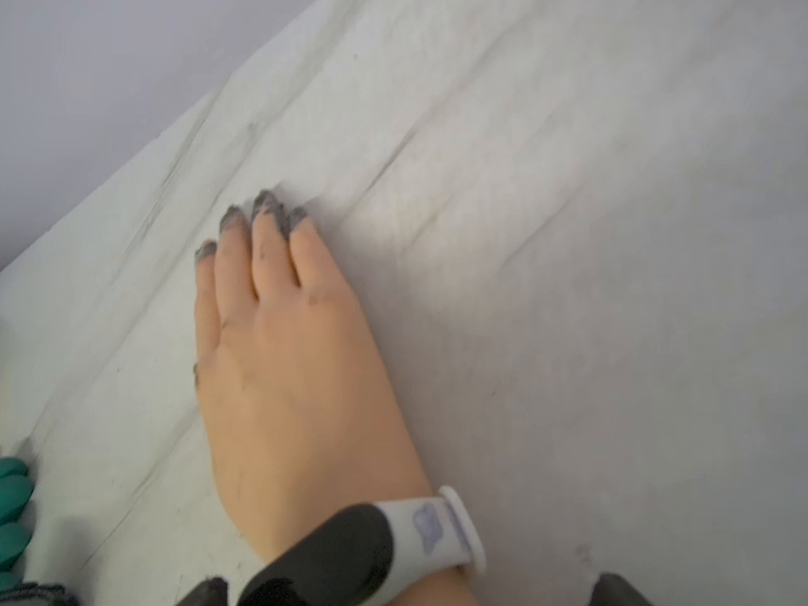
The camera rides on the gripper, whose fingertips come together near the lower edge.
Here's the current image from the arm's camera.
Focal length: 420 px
[request] From the jaws, how far left or right is the watch at pixel (326,578) in millimetres?
[reply] 17 to the left
[request] Work out how far the watch at pixel (326,578) is from the camera's viewpoint. [millimetres] Number only.
[reply] 91
